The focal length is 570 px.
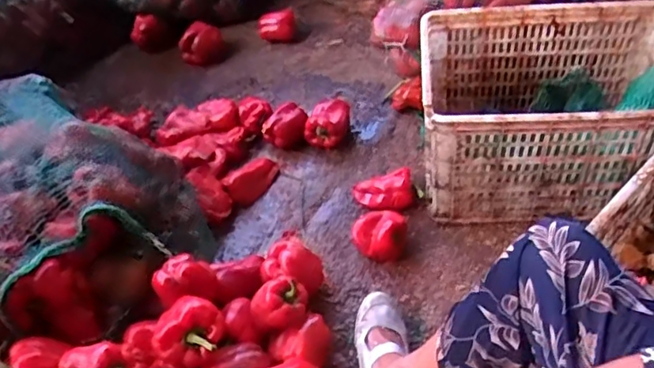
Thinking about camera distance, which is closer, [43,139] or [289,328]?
[289,328]

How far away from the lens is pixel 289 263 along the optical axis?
1047mm

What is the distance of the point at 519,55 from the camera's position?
1279 mm

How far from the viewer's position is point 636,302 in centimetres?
54.6

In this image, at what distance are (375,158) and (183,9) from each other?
32.44 inches

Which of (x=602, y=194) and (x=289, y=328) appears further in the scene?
(x=602, y=194)

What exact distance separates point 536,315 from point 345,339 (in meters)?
0.481

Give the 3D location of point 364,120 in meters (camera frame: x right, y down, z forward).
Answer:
(0.098, -0.164, 1.477)

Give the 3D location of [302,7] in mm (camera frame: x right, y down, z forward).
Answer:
(-75, -574, 1884)

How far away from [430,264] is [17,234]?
2.322 feet

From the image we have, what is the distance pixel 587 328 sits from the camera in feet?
1.816

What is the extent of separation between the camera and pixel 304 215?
126.6 centimetres

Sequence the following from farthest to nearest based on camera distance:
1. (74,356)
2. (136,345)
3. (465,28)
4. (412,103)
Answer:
(412,103) → (465,28) → (136,345) → (74,356)

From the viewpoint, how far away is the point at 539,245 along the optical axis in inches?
24.34

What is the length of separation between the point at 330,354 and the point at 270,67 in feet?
3.055

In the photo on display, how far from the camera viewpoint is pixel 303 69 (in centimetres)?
166.7

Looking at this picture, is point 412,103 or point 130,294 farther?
point 412,103

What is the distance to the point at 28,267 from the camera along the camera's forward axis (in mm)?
953

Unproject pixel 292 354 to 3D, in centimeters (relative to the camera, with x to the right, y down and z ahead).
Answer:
(-5.5, 28.1, 95.0)

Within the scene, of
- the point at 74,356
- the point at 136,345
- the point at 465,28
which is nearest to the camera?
the point at 74,356

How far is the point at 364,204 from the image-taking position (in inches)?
49.76

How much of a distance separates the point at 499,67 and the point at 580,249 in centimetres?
80.7

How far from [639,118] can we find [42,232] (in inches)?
39.53
